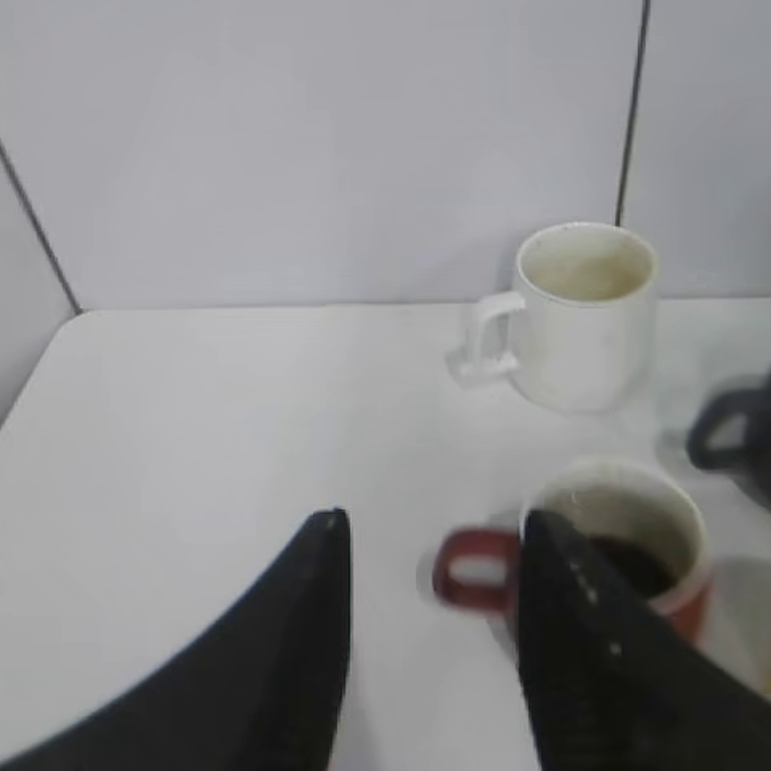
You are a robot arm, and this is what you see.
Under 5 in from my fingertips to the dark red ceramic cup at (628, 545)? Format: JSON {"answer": false}
